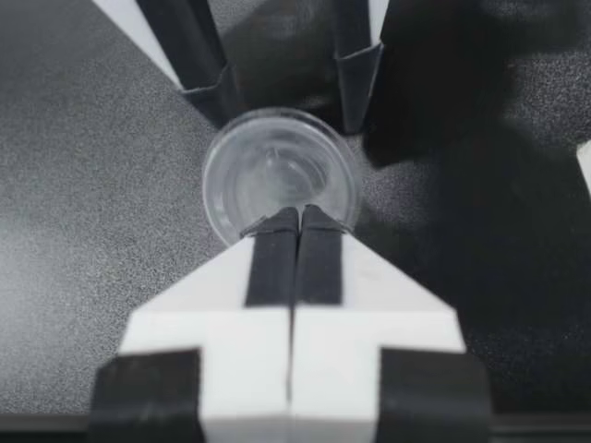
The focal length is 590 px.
The surface at column 204, row 249 sits 8.4 in from the camera.
From the viewpoint of this photo, the surface at column 502, row 339 is 6.6 in away.
The range from the camera to the surface at column 177, row 186 is 8.8 in.
The surface at column 568, row 168 lies at roughly 6.8 in from the camera.
The surface at column 270, row 46 has a depth from the camera of 8.9 in.
Measured from the camera, the surface at column 589, row 64 is 7.0 in away.
The estimated depth of the surface at column 149, row 201 from the camera is 9.0 in.
